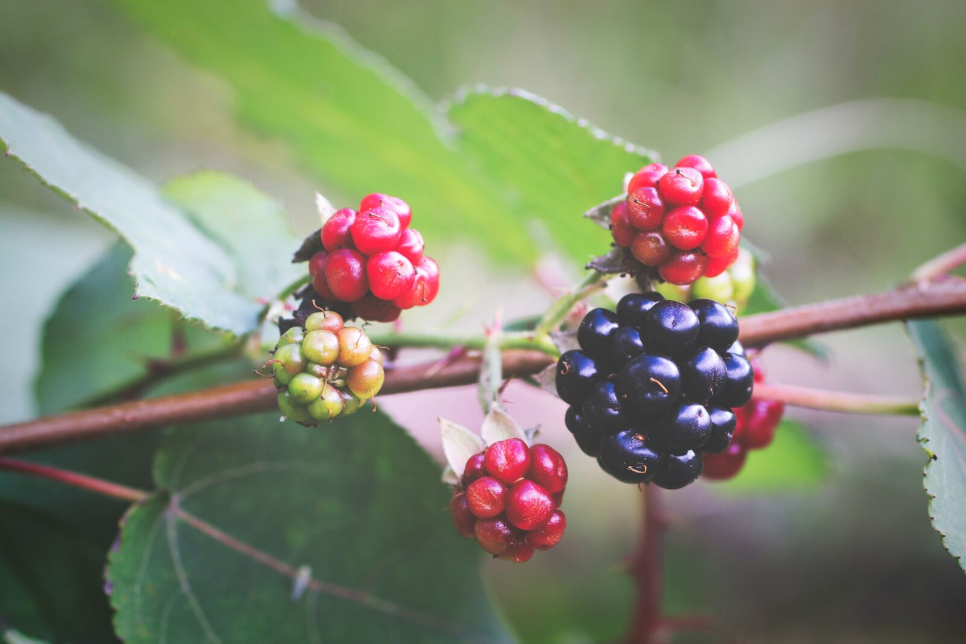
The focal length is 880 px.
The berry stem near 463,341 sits 4.3 inches from the camera.
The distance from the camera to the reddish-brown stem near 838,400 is 4.4 inches.
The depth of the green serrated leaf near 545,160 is 4.8 inches.
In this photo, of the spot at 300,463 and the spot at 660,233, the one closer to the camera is the spot at 660,233.
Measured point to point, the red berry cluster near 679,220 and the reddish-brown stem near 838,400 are 1.6 inches apart.
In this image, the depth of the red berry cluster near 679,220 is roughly 3.5 inches.
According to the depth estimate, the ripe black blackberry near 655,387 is 3.4 inches from the camera.
